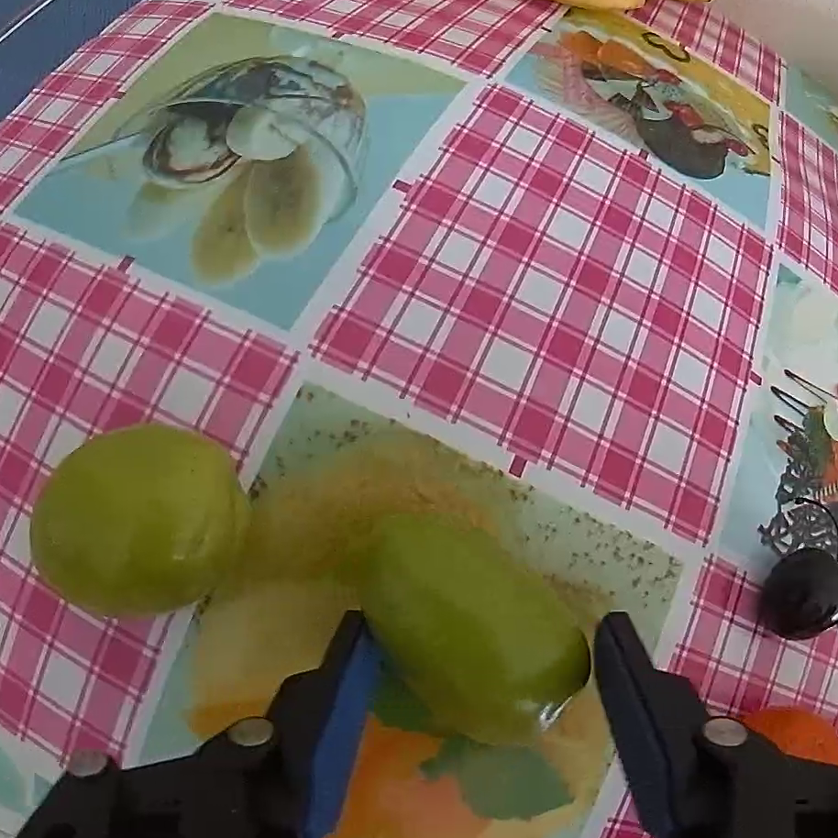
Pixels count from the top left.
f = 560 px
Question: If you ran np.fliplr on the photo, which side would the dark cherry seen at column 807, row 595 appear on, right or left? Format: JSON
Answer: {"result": "left"}

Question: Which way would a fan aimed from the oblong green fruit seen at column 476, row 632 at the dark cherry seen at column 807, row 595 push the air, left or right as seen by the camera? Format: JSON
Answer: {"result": "right"}

